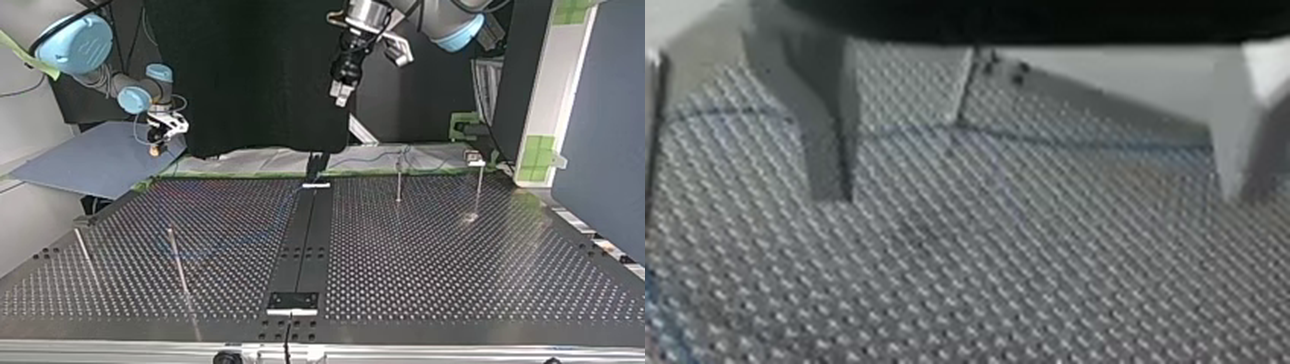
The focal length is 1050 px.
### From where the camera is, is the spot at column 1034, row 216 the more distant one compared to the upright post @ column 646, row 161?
yes

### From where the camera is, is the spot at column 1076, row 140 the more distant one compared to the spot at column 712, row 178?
yes

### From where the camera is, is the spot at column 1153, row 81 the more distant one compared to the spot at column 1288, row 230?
yes

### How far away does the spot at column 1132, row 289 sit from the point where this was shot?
roughly 0.760 m

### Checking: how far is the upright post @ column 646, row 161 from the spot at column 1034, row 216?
roughly 0.319 m

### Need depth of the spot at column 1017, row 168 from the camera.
roughly 0.863 m

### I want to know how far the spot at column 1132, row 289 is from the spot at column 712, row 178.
roughly 0.309 m

